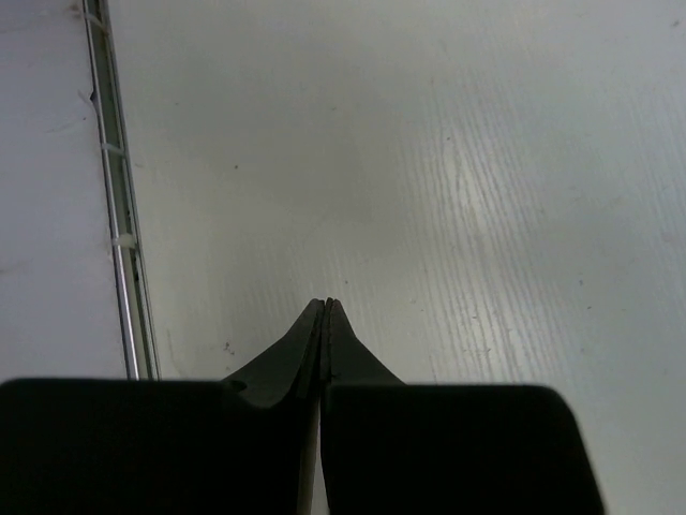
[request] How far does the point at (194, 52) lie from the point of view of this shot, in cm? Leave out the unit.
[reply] 27.1
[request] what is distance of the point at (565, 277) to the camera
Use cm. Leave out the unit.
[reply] 23.0
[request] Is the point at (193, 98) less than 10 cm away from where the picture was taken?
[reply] no
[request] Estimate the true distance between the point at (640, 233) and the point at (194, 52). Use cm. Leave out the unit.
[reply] 29.1
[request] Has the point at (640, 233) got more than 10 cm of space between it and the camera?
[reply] yes
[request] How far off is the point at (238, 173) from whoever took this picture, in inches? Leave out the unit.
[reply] 10.1
